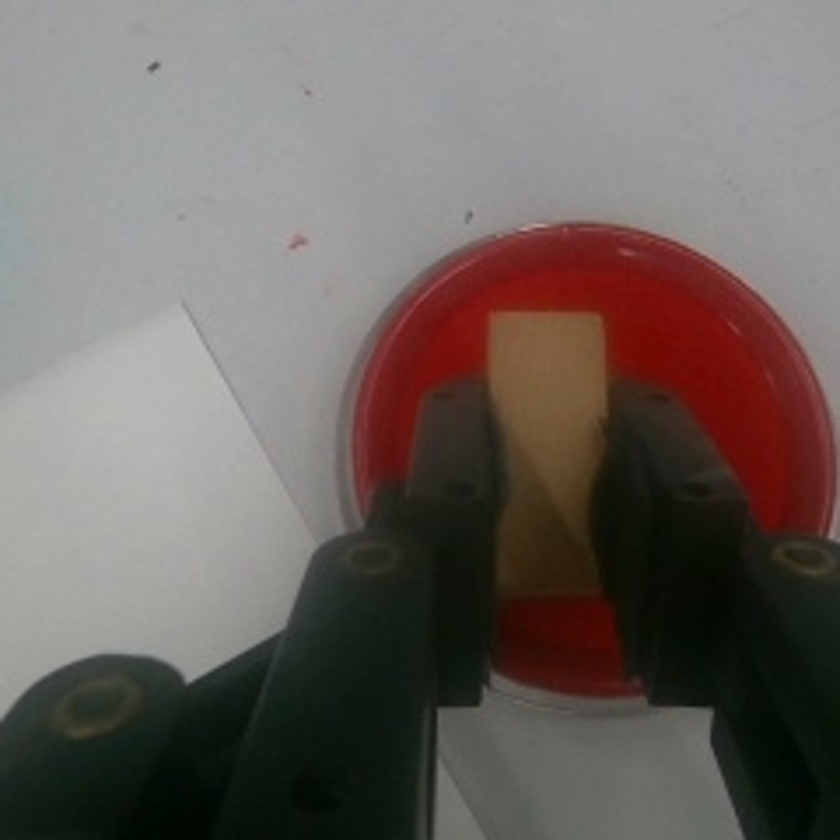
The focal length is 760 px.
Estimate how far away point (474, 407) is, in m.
0.094
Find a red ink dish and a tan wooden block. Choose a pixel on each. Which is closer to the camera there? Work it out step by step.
Red ink dish: at (733, 414), depth ≈ 12.4 cm
Tan wooden block: at (547, 449), depth ≈ 9.5 cm
Comparison: 9.5 < 12.4
Closer to the camera: tan wooden block
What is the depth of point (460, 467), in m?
0.082
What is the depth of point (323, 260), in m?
0.141
